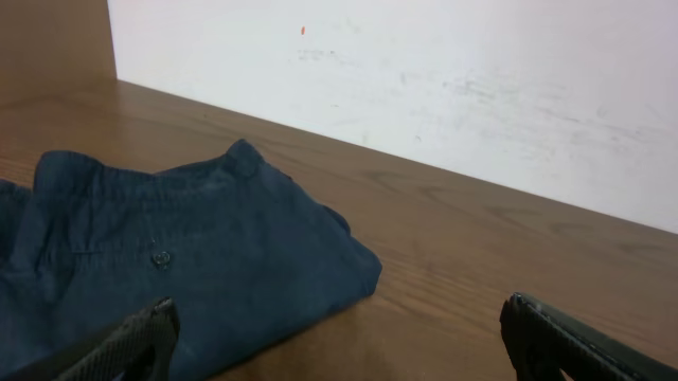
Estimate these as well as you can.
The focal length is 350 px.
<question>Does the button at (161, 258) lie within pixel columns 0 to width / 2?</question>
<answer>yes</answer>
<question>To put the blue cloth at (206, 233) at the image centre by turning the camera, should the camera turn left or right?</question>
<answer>left</answer>
